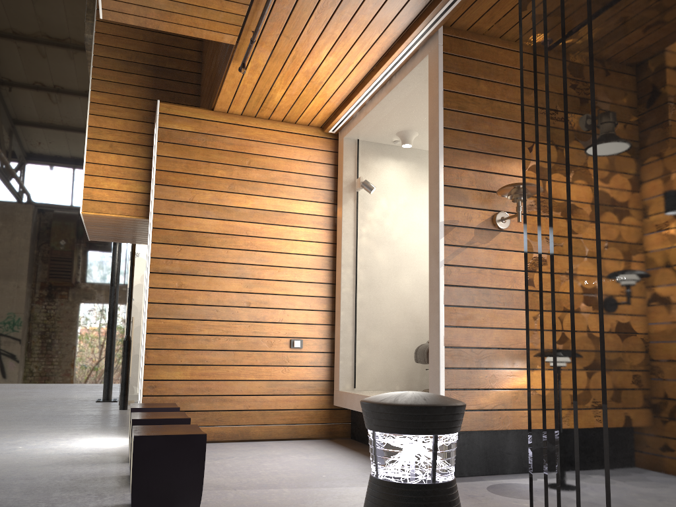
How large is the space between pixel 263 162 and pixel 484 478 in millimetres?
3458

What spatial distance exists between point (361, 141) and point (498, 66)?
1888 mm

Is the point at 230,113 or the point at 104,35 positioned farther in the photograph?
the point at 104,35

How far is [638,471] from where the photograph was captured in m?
1.11

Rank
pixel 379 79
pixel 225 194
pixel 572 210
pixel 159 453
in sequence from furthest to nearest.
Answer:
pixel 225 194
pixel 379 79
pixel 159 453
pixel 572 210

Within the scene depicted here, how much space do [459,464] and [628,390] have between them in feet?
9.67

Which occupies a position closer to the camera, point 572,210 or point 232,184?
point 572,210

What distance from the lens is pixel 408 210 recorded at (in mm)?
5908

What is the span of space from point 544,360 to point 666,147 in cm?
52

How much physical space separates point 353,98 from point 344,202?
1.02 m

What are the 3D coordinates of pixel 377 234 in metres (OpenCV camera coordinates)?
(0.39, -0.47, 5.76)

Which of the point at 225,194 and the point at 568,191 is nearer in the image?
the point at 568,191

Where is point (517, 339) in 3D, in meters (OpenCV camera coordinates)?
(1.22, 0.38, 3.96)

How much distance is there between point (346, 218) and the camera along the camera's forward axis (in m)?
5.66

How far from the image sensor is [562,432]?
123 centimetres

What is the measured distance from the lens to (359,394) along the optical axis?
497 centimetres

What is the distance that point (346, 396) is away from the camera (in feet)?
17.2

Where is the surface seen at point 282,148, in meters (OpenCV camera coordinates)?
(-0.54, -1.31, 5.71)

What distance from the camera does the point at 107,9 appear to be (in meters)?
3.93

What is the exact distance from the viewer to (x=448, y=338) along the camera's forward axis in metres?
3.78

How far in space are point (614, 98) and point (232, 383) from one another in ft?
14.9

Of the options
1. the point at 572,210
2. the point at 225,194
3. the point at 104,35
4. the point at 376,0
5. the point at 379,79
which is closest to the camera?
the point at 572,210

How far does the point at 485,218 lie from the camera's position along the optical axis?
3977 millimetres
